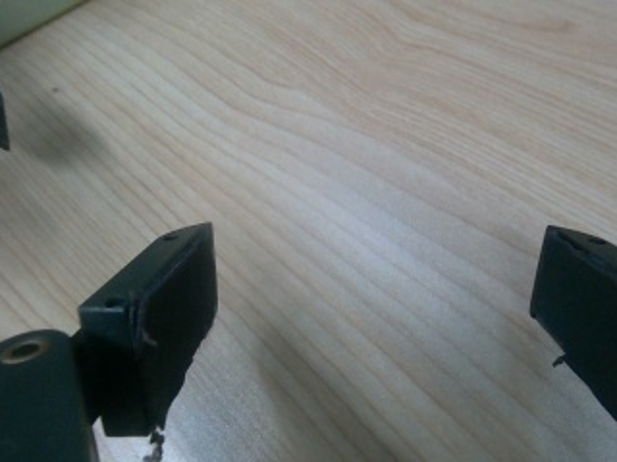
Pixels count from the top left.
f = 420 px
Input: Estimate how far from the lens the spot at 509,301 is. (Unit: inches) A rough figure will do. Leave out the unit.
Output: 4
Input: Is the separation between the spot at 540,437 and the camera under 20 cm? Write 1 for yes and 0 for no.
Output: 1
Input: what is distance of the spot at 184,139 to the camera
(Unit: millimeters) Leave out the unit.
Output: 162
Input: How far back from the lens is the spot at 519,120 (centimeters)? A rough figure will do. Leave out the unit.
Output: 14
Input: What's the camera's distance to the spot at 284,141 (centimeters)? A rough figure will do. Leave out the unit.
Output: 15
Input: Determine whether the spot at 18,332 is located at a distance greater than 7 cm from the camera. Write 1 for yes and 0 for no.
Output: 1
